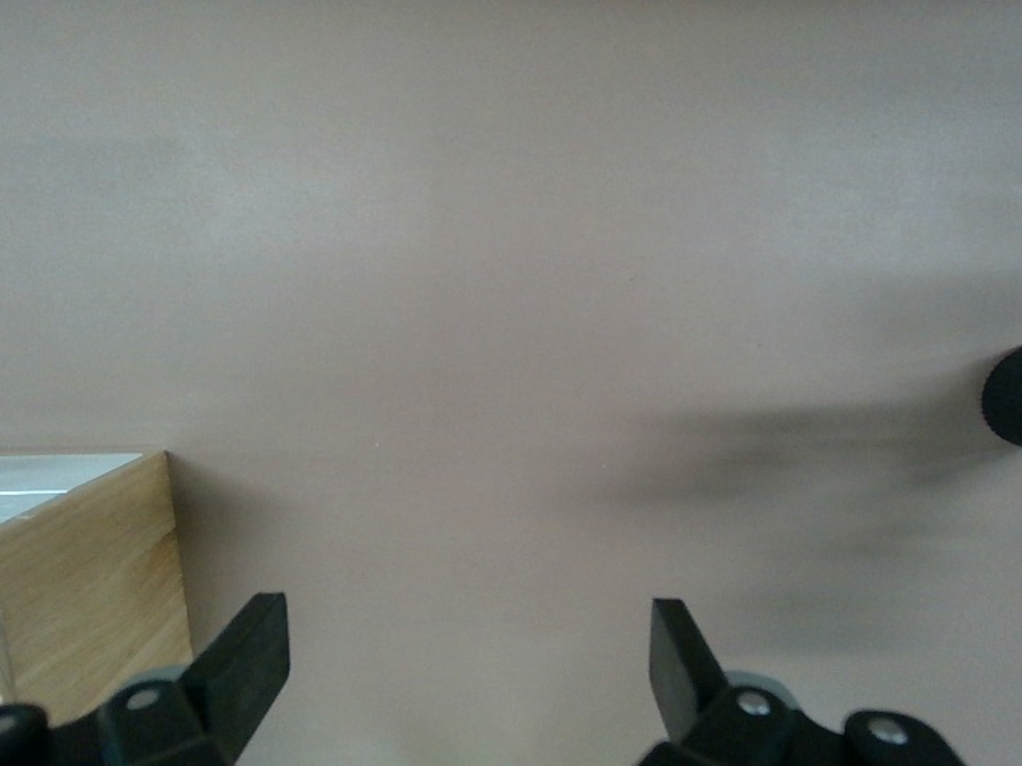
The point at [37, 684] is 0.178 m above the table.
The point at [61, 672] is 0.157 m above the table.
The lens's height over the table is 0.545 m.
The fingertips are 0.395 m off the table.
